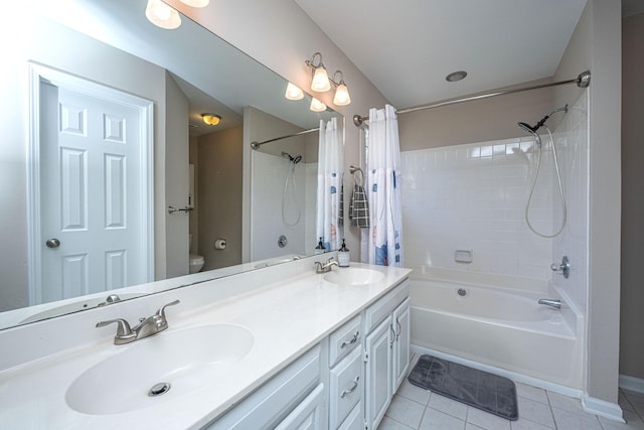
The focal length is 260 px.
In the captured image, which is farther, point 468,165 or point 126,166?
point 468,165

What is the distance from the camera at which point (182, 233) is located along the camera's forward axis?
104 centimetres

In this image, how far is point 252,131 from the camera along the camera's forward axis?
1.35 m

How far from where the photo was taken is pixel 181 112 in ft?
3.43

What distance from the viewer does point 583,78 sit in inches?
60.4

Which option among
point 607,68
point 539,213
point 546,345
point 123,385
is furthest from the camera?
point 539,213

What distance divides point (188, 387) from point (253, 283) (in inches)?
22.2

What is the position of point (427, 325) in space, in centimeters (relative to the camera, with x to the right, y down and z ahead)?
(87, 92, 212)

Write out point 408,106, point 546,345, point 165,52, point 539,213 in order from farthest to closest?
1. point 408,106
2. point 539,213
3. point 546,345
4. point 165,52

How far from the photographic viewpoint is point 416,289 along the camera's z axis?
2.72 m

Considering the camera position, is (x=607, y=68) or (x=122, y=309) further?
(x=607, y=68)

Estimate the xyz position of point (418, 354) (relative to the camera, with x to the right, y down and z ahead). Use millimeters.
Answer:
(800, 1164, 2125)

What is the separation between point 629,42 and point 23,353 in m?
3.36

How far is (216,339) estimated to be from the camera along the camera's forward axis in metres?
0.88

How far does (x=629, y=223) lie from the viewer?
5.58 ft

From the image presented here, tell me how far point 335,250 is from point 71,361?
154cm

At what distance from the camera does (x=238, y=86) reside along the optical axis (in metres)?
1.28

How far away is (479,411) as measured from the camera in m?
1.53

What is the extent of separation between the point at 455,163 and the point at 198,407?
2993 millimetres

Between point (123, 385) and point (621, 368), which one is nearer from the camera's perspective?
point (123, 385)

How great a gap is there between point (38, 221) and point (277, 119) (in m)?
1.12

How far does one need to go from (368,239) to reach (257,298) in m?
1.31

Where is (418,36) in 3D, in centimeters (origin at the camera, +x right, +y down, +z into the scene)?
(70, -130, 186)
